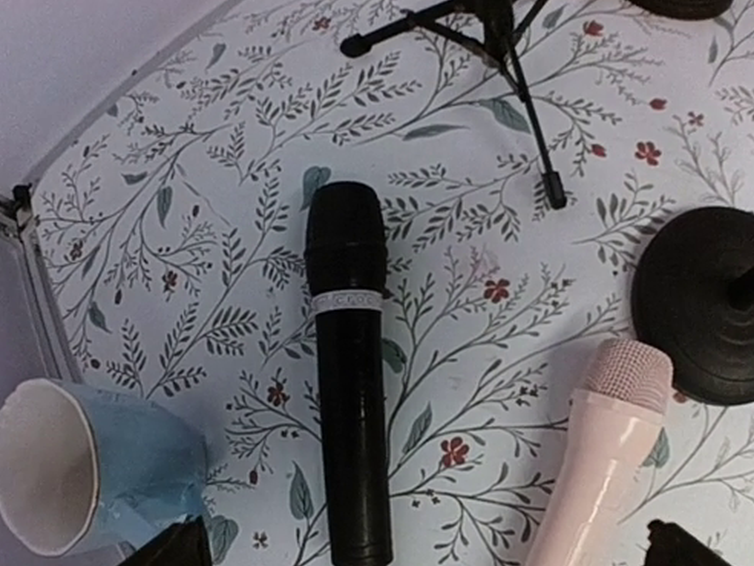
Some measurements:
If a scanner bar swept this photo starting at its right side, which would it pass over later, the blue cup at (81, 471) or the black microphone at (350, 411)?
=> the blue cup
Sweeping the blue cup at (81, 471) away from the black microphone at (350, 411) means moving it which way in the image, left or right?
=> left
